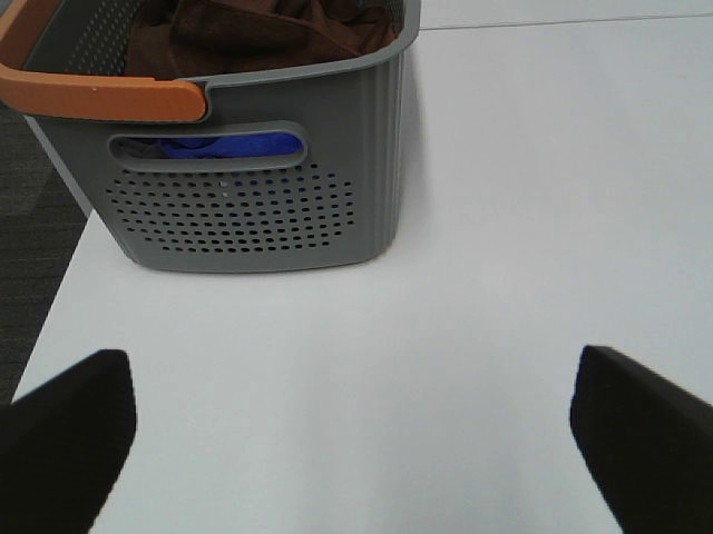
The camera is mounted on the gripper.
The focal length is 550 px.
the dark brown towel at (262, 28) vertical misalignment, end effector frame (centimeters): up 8
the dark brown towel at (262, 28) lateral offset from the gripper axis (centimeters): left 7
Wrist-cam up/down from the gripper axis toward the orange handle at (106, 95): up
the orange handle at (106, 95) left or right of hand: left
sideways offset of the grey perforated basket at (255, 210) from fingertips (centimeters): left 7
